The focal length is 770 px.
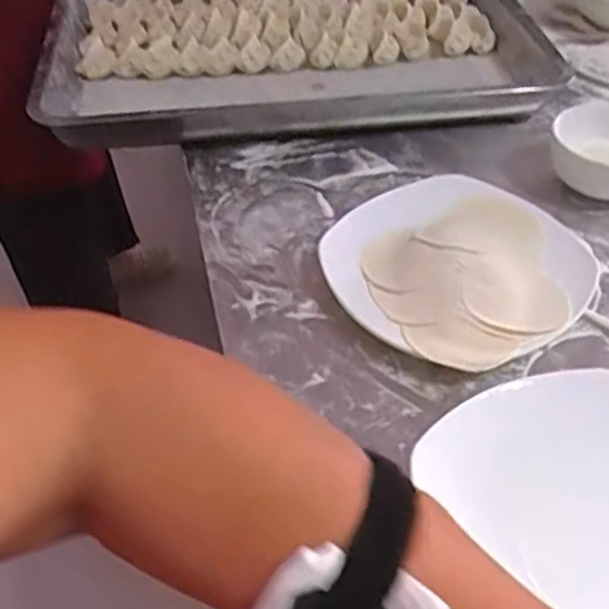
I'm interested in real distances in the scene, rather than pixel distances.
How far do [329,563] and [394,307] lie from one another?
30.1 centimetres

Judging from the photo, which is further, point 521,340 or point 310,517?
point 521,340

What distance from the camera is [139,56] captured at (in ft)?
2.693

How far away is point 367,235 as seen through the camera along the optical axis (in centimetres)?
59.3

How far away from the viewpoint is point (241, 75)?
810mm

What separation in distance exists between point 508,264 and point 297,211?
0.603 ft

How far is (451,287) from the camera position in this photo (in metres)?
0.535

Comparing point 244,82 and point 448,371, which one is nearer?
point 448,371

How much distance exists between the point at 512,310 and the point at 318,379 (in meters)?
0.141

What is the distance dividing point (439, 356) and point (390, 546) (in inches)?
10.24

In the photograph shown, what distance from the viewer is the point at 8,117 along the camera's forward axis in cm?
106.0

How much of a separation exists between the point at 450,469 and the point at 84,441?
26.1cm

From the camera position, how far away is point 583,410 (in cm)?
45.9

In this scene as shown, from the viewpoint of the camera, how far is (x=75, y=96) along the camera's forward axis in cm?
77.9

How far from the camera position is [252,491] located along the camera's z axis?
25.4 cm

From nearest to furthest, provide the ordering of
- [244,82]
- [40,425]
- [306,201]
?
[40,425] < [306,201] < [244,82]

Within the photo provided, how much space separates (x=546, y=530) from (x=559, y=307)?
0.162m

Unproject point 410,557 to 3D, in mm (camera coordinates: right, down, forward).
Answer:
(35, 85, 258)

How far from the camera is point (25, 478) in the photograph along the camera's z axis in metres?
0.233

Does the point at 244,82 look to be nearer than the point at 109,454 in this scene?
No

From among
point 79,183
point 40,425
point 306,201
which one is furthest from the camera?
point 79,183

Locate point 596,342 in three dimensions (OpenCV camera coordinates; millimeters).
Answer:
(202, 26, 527)

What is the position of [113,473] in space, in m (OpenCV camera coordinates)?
(-0.060, 0.053, 0.244)
